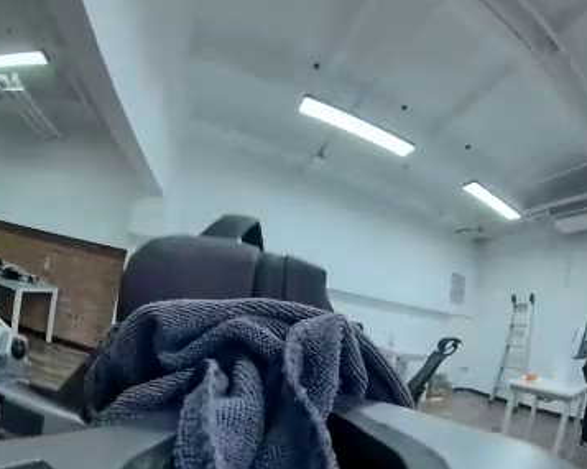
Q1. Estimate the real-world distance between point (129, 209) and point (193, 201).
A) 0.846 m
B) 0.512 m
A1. A

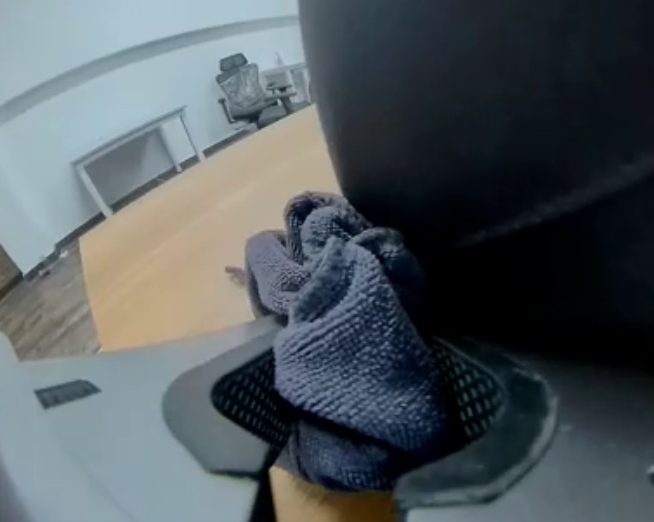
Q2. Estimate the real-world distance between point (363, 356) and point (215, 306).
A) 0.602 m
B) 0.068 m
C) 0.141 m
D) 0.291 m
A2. C

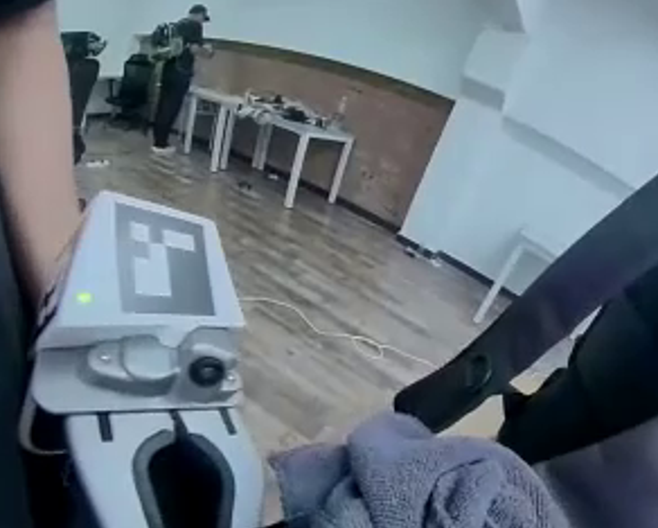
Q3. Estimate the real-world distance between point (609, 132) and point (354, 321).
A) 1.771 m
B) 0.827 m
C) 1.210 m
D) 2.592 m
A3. D

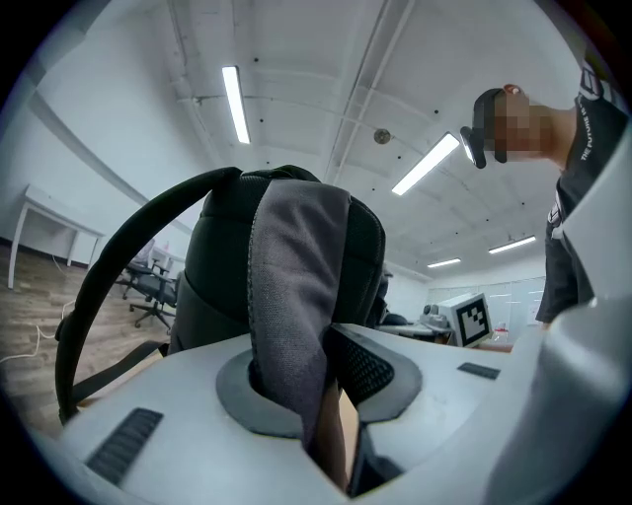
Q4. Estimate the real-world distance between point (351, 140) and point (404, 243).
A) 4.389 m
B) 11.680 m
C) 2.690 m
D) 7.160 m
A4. A

